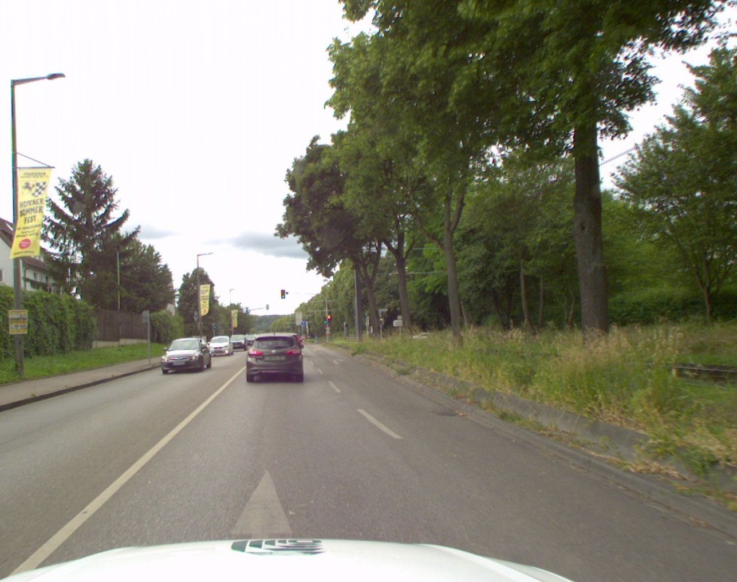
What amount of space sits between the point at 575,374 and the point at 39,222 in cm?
1791

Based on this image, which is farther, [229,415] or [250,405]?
[250,405]

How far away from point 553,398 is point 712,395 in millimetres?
1893

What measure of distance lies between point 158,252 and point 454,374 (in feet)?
163

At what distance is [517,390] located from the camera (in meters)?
10.5

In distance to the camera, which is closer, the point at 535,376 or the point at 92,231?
the point at 535,376

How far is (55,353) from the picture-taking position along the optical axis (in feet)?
79.5

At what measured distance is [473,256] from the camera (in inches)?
1744

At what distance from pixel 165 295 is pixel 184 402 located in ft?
150

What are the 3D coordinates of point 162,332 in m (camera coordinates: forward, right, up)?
(48.34, -19.12, -3.72)

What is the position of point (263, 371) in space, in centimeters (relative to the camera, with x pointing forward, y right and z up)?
(1589, -317, -234)

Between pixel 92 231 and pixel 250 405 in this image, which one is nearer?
pixel 250 405

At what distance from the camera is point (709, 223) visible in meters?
26.1

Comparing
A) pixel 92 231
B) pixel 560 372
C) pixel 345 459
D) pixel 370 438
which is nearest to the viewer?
pixel 345 459

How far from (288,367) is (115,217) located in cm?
3401

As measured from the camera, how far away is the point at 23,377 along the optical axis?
58.3 ft

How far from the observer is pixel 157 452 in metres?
6.63

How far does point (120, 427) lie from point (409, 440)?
4.73m

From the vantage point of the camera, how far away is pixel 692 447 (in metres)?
5.65

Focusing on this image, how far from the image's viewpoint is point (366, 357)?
99.7 ft

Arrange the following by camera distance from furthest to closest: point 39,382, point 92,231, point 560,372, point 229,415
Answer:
point 92,231 > point 39,382 > point 229,415 > point 560,372

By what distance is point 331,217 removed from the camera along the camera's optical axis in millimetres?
25526

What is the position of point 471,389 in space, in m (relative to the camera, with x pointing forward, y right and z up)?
(11.78, 1.96, -2.01)
